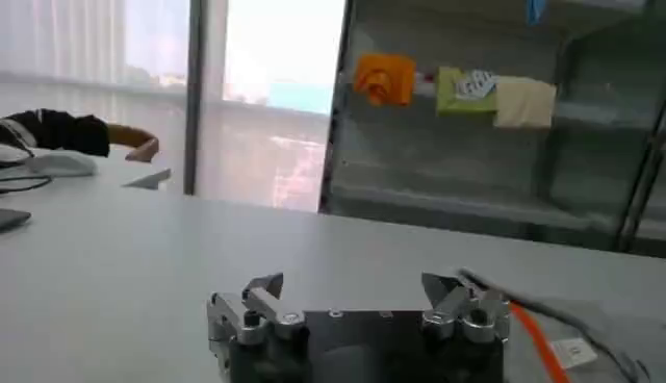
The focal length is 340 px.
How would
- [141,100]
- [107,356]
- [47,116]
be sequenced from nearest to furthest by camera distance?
[107,356], [47,116], [141,100]

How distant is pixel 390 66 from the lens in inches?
41.62

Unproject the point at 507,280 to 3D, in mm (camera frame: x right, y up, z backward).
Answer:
(223, -109, -440)

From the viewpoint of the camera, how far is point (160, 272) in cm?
34.0

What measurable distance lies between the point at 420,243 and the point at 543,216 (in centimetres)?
86.0

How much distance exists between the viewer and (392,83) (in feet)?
3.485

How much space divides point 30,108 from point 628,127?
8.400 feet

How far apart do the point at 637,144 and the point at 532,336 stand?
1.086 metres

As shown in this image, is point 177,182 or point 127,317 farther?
point 177,182

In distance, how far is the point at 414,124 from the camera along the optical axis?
146.8cm

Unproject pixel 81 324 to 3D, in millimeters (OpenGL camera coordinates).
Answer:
(-188, -95, -253)

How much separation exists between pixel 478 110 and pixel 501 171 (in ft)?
1.788

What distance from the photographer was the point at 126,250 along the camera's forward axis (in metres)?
0.376

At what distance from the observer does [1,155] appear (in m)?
0.657

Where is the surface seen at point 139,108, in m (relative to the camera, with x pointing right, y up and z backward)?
(-0.974, 0.437, -1.710)

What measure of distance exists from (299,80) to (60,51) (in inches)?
46.28

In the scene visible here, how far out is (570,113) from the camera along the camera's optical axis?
1113 mm

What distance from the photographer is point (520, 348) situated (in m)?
0.300

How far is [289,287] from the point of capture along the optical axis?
348 mm

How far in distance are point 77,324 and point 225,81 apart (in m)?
1.579

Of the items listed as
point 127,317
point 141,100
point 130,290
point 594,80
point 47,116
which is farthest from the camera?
point 141,100

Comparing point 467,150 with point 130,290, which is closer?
point 130,290

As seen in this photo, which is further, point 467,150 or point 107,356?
point 467,150
